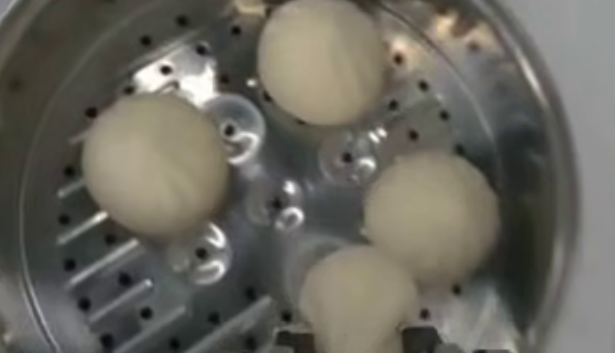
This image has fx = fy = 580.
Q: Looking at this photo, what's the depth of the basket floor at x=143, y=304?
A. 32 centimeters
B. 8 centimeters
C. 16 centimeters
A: A. 32 centimeters
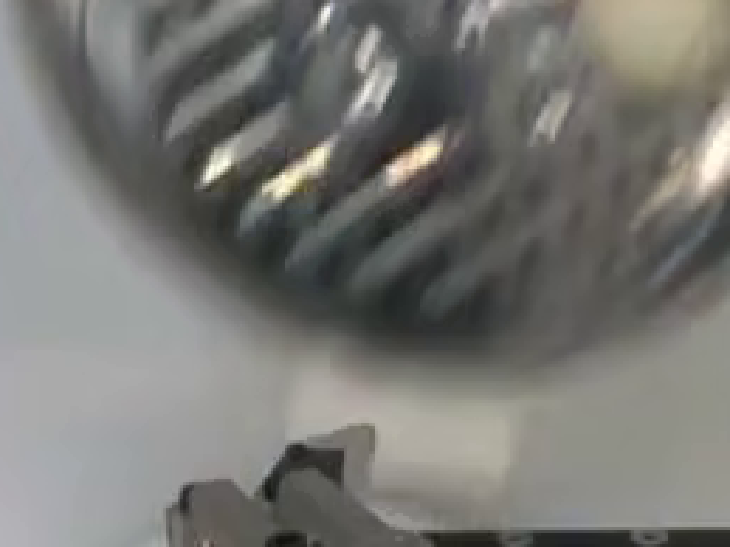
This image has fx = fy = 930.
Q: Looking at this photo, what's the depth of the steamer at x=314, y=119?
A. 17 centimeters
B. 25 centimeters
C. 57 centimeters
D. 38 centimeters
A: D. 38 centimeters
